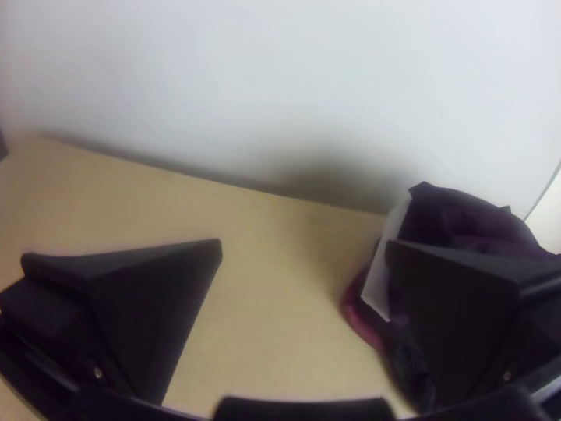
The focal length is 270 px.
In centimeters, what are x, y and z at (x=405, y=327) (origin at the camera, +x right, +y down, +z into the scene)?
(13.9, 14.0, 26.3)

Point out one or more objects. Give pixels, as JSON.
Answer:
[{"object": "white strip", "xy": [383, 273]}]

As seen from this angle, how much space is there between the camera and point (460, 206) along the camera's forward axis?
0.255 m

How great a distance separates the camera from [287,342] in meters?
0.299

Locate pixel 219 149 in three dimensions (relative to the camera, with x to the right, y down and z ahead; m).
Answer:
(-0.140, -0.136, 0.586)

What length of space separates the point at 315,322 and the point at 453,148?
0.438m

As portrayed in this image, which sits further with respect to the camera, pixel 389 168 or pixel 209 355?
pixel 389 168

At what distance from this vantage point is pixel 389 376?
0.267m

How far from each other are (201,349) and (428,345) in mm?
283

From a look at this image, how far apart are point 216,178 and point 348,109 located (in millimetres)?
360

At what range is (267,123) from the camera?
0.517m

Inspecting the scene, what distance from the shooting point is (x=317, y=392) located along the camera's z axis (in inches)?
10.03

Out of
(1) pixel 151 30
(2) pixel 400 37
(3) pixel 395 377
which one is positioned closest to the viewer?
(3) pixel 395 377

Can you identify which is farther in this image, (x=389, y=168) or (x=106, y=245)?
(x=389, y=168)

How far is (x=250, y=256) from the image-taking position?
386mm

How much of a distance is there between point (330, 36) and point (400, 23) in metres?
0.122

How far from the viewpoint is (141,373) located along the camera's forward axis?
0.057m

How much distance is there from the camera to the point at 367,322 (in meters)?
0.303
